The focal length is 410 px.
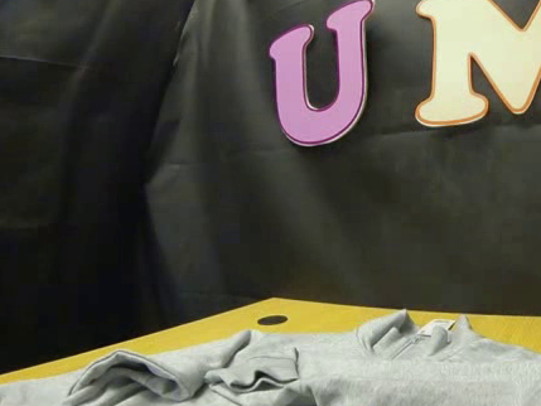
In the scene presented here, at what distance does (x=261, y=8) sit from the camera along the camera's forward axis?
99.7 cm

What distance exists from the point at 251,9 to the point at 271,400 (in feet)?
3.44

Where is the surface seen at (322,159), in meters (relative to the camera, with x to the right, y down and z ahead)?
(0.102, -0.097, 0.819)

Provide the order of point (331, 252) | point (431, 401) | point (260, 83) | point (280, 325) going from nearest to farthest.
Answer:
point (431, 401) < point (280, 325) < point (331, 252) < point (260, 83)

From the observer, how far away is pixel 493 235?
571 millimetres

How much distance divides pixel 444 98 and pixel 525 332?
0.45 metres

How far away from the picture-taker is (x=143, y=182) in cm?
140.5

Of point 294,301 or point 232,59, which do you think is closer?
point 294,301

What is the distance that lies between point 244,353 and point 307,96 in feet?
1.91

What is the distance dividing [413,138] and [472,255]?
0.25 meters

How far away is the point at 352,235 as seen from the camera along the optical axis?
77.2cm

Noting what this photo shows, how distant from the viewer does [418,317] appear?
64.2 cm

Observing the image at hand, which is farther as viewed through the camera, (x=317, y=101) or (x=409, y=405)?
(x=317, y=101)

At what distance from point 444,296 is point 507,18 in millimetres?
574

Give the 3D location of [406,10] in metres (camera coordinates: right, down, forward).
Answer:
(0.211, -0.427, 0.684)

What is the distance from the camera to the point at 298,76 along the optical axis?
2.850ft

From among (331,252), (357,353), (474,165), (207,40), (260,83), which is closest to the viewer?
(357,353)

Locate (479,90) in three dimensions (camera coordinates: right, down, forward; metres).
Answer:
(0.321, -0.219, 0.581)

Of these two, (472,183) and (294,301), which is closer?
(472,183)

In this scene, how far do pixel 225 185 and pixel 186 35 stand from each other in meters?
0.66

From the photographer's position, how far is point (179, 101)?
1.24 metres

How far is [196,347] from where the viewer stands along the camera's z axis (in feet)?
1.77

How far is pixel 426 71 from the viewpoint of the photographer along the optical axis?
2.133ft
